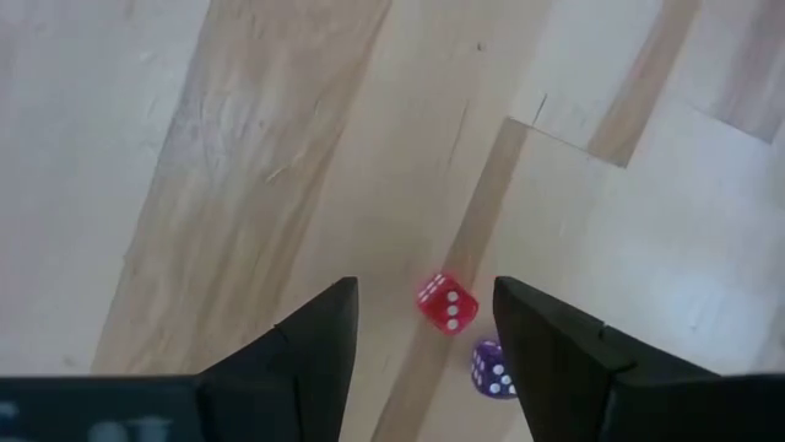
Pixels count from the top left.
In the wrist cam, what up/down offset separates the end effector's pointing axis from the small red die located at (448, 305) in inches? Answer in a sentence.
=> For the arm to point straight at the small red die located at (448, 305), its up/down shift in the gripper's own frame is 0.4 in down.
Alignment to the small purple die located at (492, 378), two components please: lateral and vertical. Answer in inches. Answer in a sentence.
=> The planar move that aligns the end effector with the small purple die located at (492, 378) is 0.8 in to the right and 1.2 in down.
